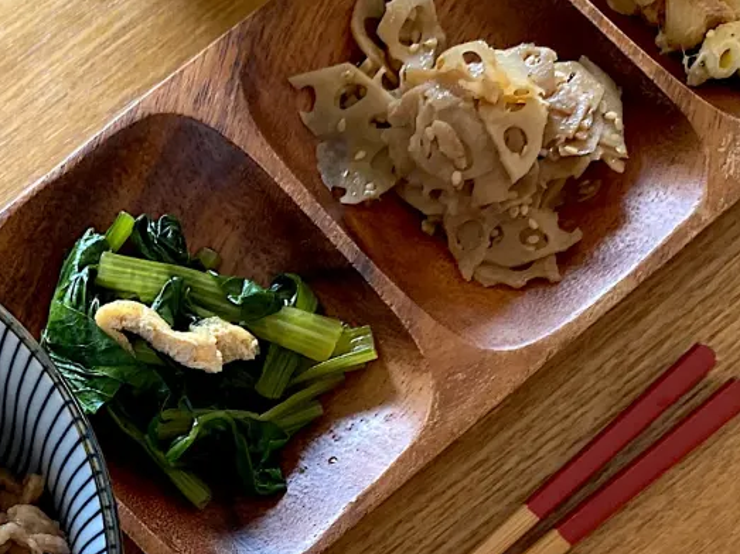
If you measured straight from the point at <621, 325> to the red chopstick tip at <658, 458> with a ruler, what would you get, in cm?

approximately 3.3 cm

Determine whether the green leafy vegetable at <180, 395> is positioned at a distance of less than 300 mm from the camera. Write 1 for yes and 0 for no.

0

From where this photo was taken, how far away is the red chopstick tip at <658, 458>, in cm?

approximately 44.6 cm

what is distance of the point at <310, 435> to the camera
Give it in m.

approximately 0.457 m

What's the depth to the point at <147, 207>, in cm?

approximately 46.4 cm

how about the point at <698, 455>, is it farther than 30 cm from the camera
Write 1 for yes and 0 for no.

1

